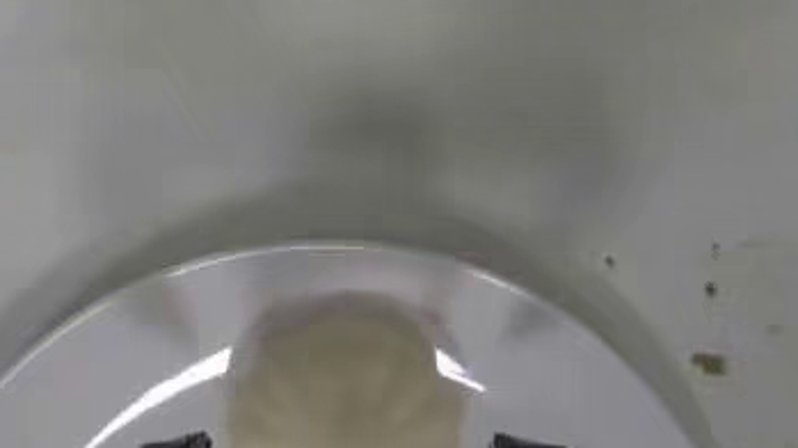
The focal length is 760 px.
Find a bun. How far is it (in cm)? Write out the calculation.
Location: (339, 405)
Edges: (227, 404), (467, 404)
Span in the image = 467 − 227 = 240 px
Physical span ≈ 8.8 cm
Depth = focal length × physical span / span in the image = 760 × 8.8 / 240 = 27.9 cm
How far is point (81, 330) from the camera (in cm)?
25.7
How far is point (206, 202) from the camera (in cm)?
28.2
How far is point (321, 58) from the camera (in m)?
0.29
